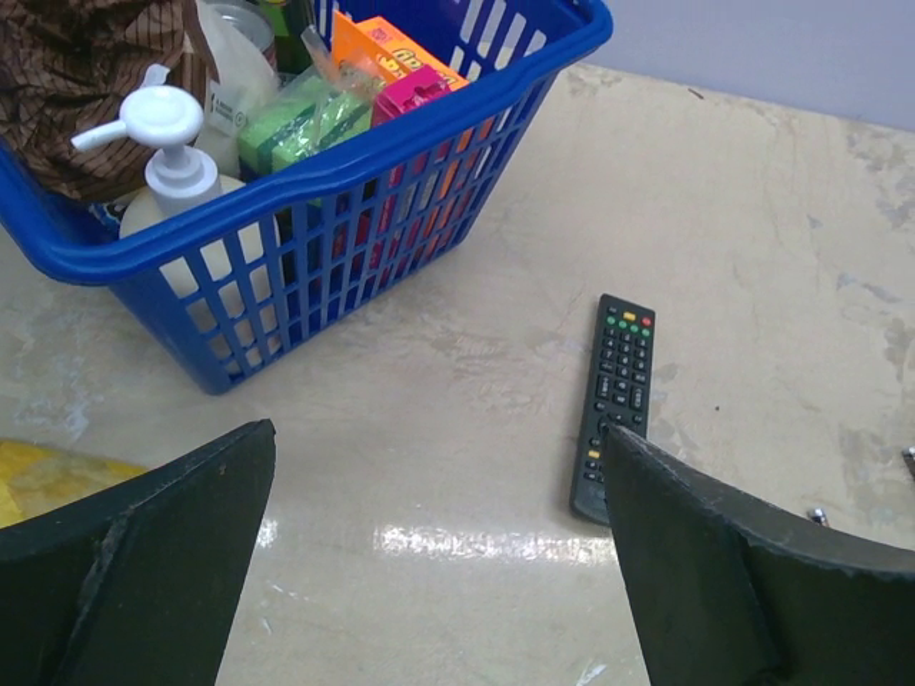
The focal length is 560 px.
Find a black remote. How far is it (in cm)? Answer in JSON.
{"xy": [624, 332], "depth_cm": 43.6}
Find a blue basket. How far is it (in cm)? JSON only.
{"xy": [402, 189], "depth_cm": 29.5}
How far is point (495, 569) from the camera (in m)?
0.352
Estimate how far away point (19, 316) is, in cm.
36.0
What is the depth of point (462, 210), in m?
0.395
